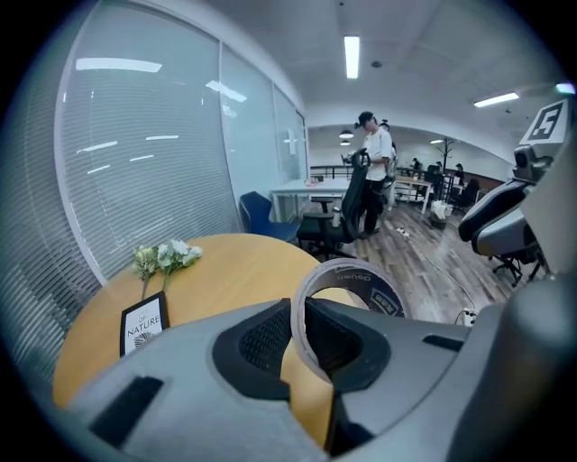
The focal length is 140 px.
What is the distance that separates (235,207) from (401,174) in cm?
468.6

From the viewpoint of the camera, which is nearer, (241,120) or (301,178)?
(241,120)

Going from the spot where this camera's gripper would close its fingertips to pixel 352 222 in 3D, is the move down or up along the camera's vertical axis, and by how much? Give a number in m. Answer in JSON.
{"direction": "up", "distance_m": 0.124}

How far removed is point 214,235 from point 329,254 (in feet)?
3.693

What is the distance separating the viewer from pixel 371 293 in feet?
0.359

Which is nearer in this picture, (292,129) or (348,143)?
(292,129)

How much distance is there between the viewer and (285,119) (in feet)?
6.618

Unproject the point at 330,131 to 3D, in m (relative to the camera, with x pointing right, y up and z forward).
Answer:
(1.211, 3.174, 3.694)

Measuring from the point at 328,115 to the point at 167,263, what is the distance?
14.539 feet

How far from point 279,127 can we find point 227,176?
4.707ft

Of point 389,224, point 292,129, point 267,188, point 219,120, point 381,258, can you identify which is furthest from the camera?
point 292,129

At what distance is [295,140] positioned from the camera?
8.395 feet

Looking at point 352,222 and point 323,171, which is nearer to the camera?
point 352,222

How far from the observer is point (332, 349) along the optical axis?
0.072m

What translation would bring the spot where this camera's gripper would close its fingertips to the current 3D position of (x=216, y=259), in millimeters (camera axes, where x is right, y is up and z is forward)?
(-283, -52, 343)

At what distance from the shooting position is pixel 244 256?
0.458 meters

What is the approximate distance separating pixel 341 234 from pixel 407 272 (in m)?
0.892

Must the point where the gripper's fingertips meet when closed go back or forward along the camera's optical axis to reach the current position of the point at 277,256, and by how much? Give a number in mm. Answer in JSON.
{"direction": "forward", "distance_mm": 335}

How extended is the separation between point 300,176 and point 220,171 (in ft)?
7.636

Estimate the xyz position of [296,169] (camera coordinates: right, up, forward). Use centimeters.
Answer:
(7.8, 128.7, 269.9)

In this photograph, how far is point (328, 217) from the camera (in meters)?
1.019

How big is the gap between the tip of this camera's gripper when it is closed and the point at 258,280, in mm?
277

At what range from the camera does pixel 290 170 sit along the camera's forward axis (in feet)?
7.896

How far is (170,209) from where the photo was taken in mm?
646

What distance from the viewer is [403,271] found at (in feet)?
3.887

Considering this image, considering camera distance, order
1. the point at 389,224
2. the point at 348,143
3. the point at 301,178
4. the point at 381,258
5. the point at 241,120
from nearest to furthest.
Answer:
1. the point at 241,120
2. the point at 381,258
3. the point at 389,224
4. the point at 301,178
5. the point at 348,143

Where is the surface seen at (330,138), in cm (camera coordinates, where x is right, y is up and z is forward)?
(122.5, 297.7, 381.7)
